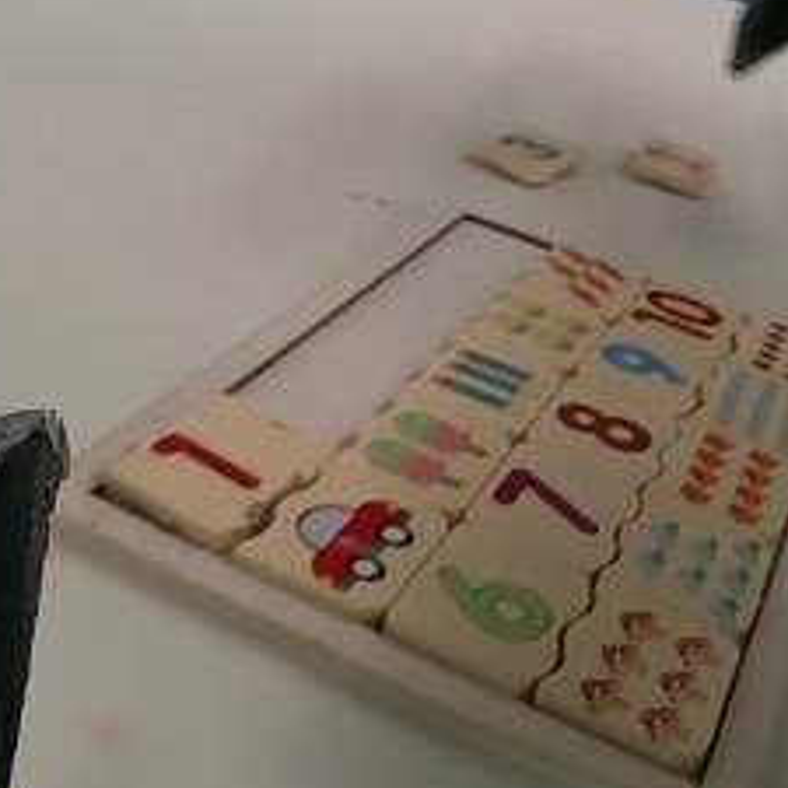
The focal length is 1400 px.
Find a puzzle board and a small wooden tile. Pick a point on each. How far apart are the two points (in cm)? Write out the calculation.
Puzzle board: at (520, 481), depth ≈ 27.8 cm
Small wooden tile: at (488, 607), depth ≈ 24.1 cm
Gap across the image ≈ 1.9 cm
Depth gap = 27.8 − 24.1 = 3.7 cm
Distance = √(gap across the image² + depth gap²) = √(1.9² + 3.7²) = 4.2 cm
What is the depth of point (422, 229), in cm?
39.3
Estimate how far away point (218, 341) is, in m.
0.309
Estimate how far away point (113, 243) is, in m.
0.341
